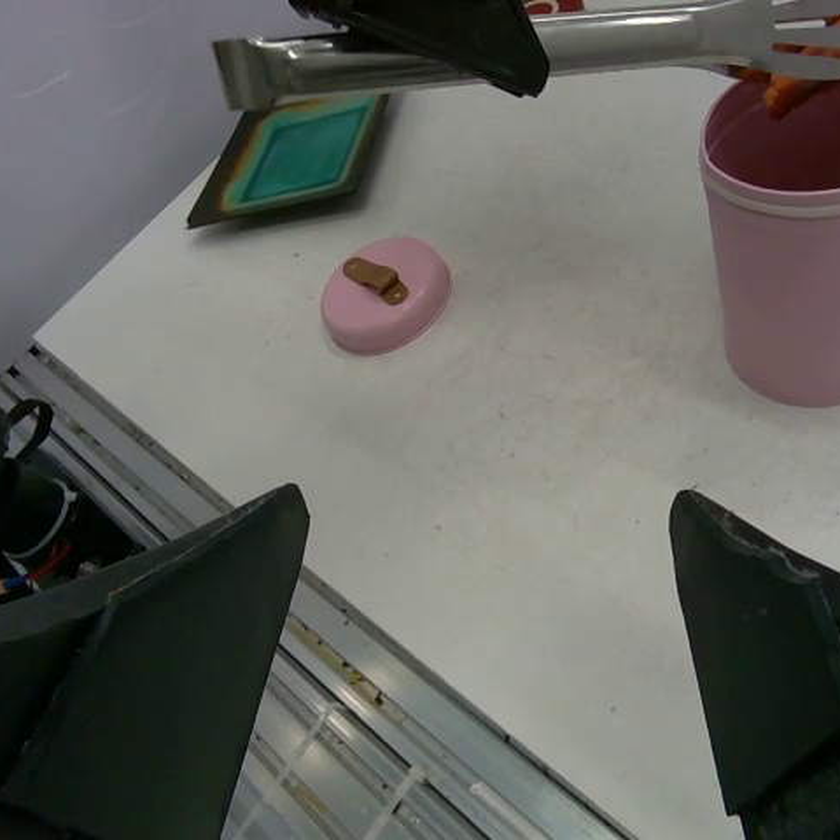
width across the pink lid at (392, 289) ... 10 centimetres
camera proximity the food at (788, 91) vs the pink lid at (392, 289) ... The food
